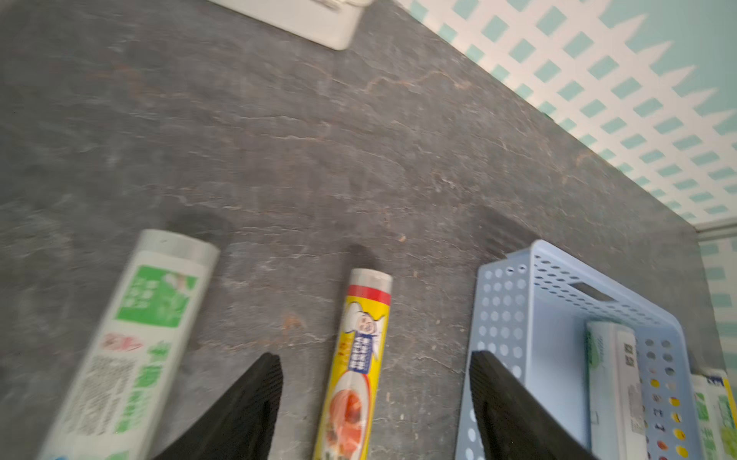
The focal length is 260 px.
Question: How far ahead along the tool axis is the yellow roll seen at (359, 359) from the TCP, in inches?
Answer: Looks like 3.0 in.

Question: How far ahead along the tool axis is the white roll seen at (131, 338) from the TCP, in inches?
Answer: Looks like 1.8 in.

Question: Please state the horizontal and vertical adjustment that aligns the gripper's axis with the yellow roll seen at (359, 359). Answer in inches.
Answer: It's 0.4 in left and 3.8 in down.

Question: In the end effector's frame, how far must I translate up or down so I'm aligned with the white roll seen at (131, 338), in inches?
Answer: Go 1.5 in down.

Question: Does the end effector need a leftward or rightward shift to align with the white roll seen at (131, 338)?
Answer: That's left.

